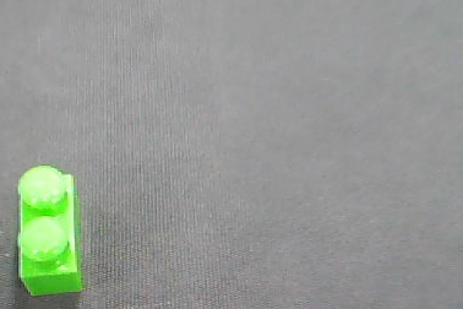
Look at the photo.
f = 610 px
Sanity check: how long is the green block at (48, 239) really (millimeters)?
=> 74 millimeters
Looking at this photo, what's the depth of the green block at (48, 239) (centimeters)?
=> 32.1 centimeters
